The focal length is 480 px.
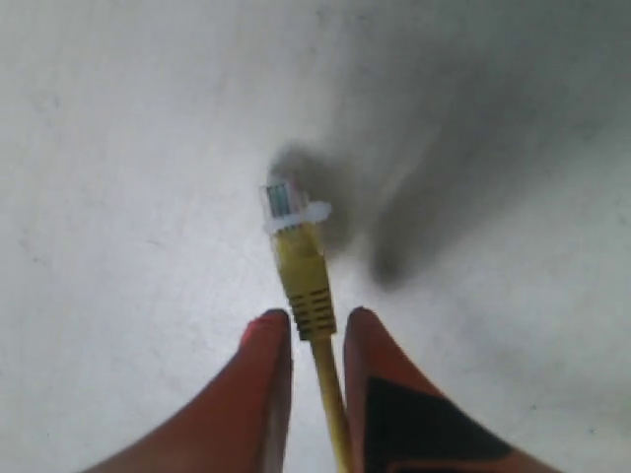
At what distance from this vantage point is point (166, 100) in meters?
0.12

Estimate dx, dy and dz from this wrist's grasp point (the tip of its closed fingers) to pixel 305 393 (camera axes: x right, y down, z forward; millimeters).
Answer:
(-5, 25, 36)

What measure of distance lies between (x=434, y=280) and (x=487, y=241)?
0.056ft

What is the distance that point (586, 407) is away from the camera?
138mm

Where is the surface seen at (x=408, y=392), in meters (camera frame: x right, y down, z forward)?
(0.015, 0.029, 0.080)

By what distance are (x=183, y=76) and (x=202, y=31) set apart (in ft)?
0.04

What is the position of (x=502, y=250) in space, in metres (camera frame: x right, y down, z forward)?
(0.047, 0.009, 0.122)

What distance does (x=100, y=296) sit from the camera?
0.15 meters

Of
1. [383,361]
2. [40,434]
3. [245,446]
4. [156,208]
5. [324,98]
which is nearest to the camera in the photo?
[245,446]

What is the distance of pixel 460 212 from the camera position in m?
0.12

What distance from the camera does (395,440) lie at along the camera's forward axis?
0.07 meters

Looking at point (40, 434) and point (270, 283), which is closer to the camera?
point (270, 283)

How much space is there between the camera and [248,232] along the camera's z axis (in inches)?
5.22

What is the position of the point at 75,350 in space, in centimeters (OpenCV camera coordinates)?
(-8.0, 4.6, 16.5)

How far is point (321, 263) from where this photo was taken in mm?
113

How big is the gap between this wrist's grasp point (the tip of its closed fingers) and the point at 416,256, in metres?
0.03

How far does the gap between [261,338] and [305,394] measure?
0.07m

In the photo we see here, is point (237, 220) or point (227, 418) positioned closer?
point (227, 418)

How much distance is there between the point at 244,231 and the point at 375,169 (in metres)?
0.04

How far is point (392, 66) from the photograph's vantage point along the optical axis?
0.11 meters

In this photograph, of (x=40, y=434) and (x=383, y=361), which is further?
(x=40, y=434)

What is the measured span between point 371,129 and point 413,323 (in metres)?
0.06

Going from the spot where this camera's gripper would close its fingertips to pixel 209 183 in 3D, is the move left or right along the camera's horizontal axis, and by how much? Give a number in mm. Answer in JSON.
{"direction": "left", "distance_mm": 29}

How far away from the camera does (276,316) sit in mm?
109

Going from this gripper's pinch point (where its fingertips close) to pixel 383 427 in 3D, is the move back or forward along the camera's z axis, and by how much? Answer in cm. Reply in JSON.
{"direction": "back", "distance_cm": 4.5}

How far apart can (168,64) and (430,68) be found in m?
0.06

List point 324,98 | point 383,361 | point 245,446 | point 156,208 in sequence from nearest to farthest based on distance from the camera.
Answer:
point 245,446 → point 383,361 → point 324,98 → point 156,208
